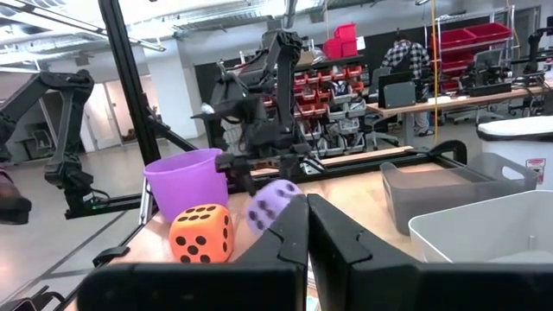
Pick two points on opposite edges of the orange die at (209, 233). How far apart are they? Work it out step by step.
True size ≈ 10.4 cm
Edges: (169, 233), (233, 233)
Size in the image = 233 − 169 = 64 px
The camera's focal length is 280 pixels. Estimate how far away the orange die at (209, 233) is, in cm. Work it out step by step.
Distance from the camera = focal length × true size ÷ size in the image = 280 × 10.4 ÷ 64 = 45.5 cm
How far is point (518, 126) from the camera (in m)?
1.844
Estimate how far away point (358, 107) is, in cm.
235.4
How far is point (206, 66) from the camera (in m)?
4.838
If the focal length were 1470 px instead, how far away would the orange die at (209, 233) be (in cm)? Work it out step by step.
Distance from the camera = focal length × true size ÷ size in the image = 1470 × 10.4 ÷ 64 = 238.9 cm
